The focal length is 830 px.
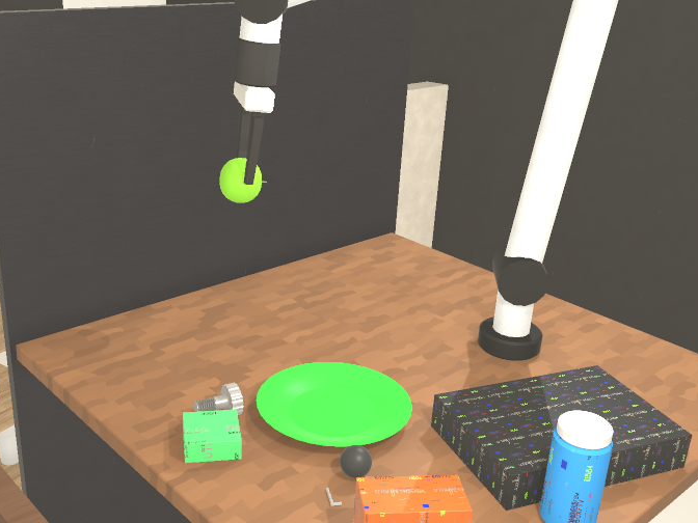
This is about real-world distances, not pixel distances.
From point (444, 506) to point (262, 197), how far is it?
33.74 inches

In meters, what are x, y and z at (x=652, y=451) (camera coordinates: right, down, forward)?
(0.403, 0.253, 1.118)

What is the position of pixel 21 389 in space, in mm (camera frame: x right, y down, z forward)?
(-560, 219, 1389)

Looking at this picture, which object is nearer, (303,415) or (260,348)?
(303,415)

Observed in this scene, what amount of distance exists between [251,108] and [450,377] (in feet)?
1.748

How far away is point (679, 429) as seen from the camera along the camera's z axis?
114.8 cm

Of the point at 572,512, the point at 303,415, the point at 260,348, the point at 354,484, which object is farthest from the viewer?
the point at 260,348

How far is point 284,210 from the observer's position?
1.688 metres

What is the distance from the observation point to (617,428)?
1141 mm

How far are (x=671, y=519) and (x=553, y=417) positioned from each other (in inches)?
59.61

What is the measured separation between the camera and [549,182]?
131.0cm

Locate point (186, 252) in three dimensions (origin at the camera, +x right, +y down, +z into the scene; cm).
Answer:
(-30.6, -1.7, 154.6)

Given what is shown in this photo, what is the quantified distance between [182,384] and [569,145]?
704 mm

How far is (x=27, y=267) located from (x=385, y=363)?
1.996ft

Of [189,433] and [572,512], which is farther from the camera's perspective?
[189,433]

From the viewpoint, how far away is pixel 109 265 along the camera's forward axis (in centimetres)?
143.5

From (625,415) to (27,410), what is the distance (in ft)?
3.195

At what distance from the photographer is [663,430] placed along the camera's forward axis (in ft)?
3.750

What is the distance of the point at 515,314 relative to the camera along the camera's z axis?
140.0 centimetres

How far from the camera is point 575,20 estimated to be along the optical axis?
48.33 inches

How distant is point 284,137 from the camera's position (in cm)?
162.6

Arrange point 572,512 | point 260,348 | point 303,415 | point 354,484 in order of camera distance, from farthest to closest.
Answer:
point 260,348 > point 303,415 > point 354,484 > point 572,512
